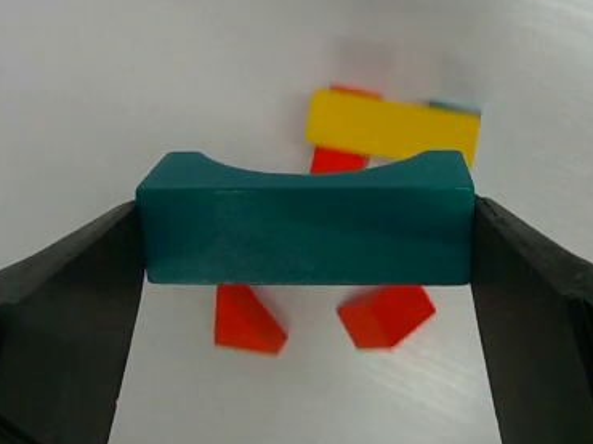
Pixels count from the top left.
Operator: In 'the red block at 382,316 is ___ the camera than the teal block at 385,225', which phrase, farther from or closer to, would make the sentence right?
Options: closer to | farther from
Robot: farther from
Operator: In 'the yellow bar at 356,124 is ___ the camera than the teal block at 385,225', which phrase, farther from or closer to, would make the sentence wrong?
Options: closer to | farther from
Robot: closer to
